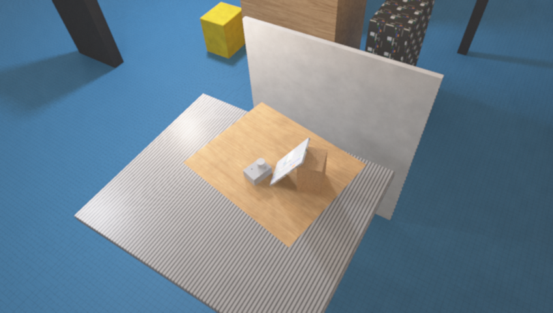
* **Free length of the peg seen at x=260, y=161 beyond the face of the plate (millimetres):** 18
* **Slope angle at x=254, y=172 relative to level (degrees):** 0
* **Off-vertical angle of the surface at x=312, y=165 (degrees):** 90
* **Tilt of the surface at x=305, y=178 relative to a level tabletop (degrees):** 90
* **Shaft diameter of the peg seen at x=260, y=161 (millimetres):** 25
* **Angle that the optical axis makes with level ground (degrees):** 51
